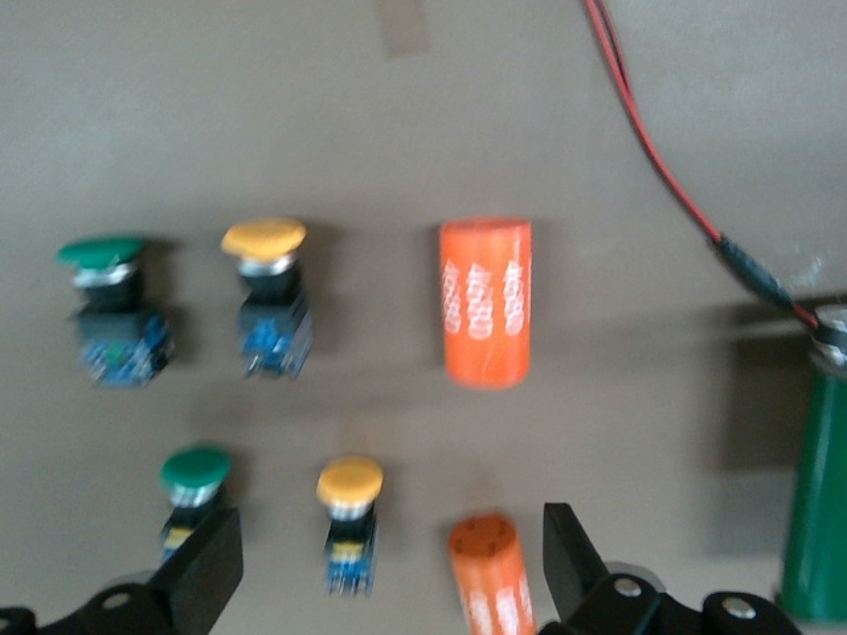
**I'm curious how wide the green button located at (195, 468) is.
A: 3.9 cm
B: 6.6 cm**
A

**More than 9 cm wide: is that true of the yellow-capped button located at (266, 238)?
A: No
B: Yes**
A

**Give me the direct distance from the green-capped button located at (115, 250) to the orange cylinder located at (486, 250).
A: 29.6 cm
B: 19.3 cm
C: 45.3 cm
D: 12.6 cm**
B

